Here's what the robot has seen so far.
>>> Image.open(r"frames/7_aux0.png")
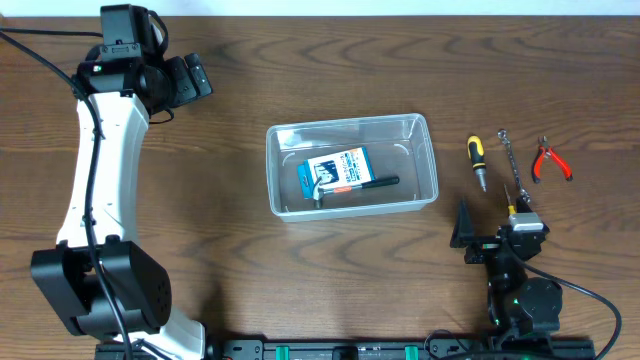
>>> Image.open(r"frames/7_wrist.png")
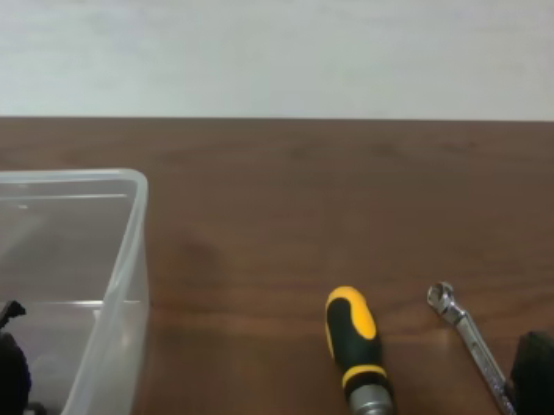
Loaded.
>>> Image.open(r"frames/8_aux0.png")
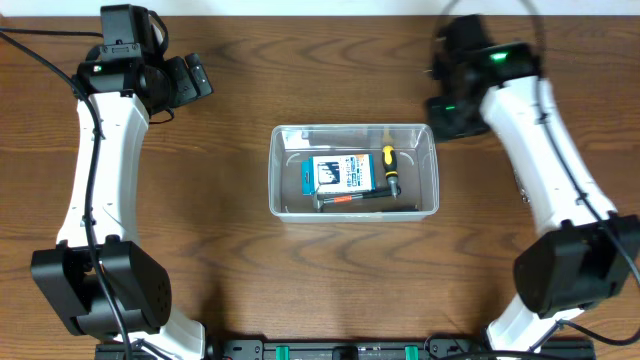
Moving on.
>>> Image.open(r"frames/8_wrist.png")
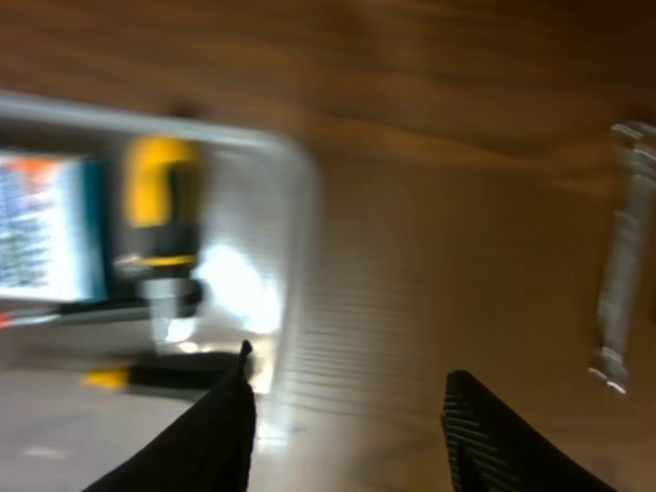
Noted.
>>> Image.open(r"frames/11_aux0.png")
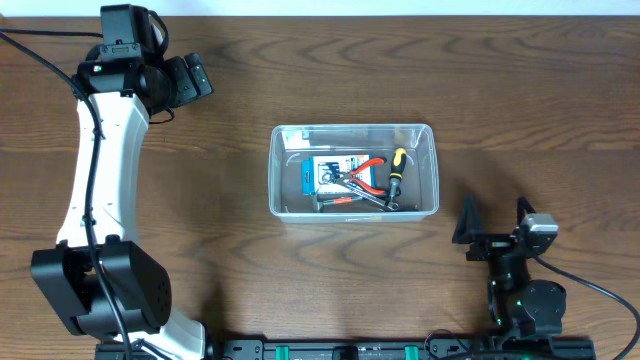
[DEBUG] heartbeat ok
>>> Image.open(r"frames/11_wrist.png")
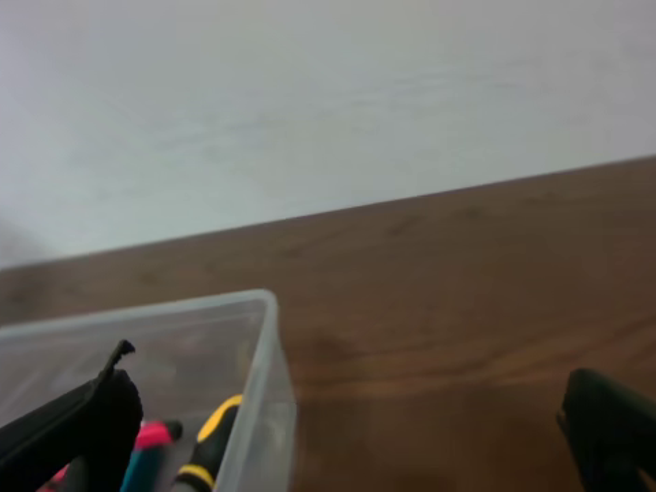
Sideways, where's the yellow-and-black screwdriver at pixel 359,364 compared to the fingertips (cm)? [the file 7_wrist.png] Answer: 5.0 centimetres right
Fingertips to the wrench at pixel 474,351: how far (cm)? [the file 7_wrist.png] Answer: 25.3 centimetres
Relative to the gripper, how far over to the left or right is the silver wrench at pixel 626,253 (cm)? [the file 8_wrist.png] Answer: 16.9 centimetres right
